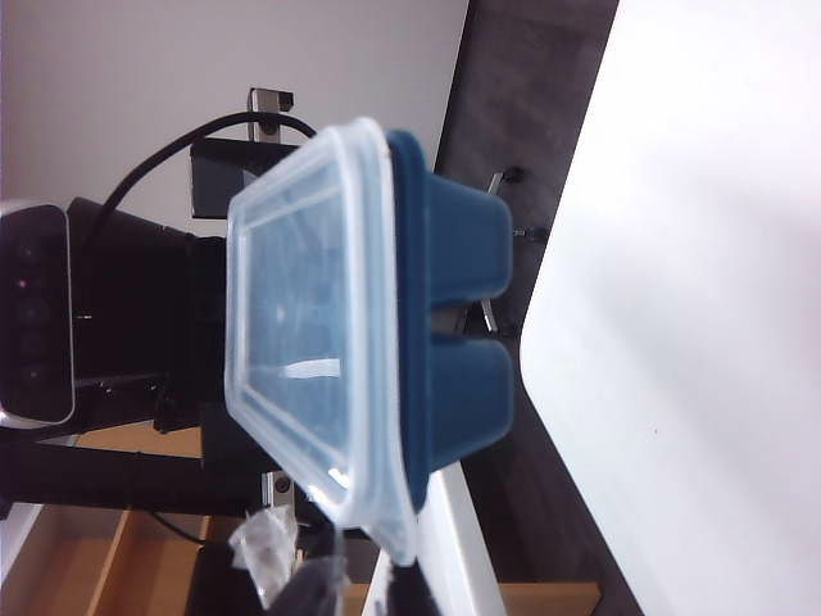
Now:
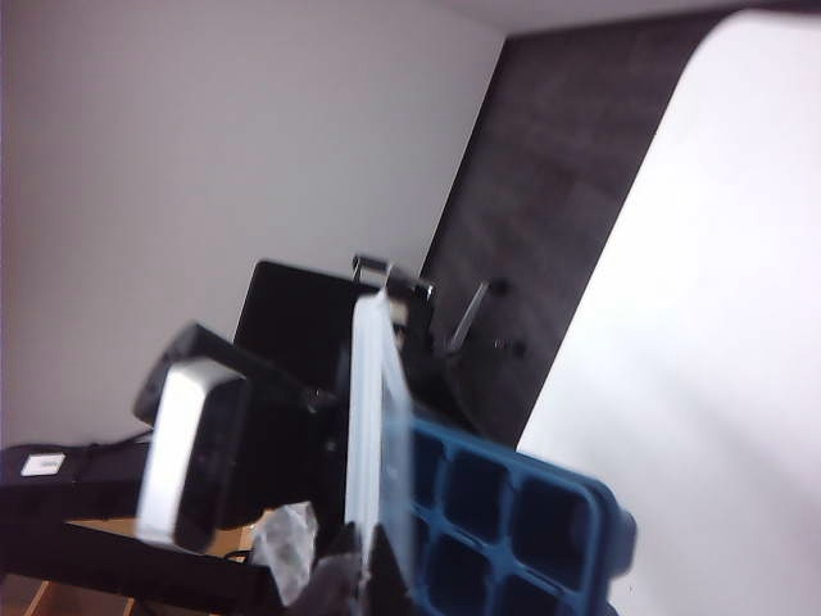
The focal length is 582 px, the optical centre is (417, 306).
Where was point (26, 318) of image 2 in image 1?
hidden
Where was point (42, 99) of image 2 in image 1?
[15, 47]
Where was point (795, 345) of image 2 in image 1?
out of view
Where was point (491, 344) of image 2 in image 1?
[512, 235]
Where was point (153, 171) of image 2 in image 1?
[140, 106]
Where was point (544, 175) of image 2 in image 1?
[548, 42]
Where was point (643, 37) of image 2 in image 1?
out of view
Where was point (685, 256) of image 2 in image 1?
[692, 39]
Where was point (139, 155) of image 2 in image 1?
[122, 92]
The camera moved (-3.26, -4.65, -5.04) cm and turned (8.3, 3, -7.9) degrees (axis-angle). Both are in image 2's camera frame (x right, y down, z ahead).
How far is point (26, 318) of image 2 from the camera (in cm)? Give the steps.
Same point in image 1: hidden, so can't triangulate
Depth by eye ≈ 243.5 cm
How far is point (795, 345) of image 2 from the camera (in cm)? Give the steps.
Same point in image 1: out of view, so can't triangulate
Depth by eye ≈ 31.6 cm
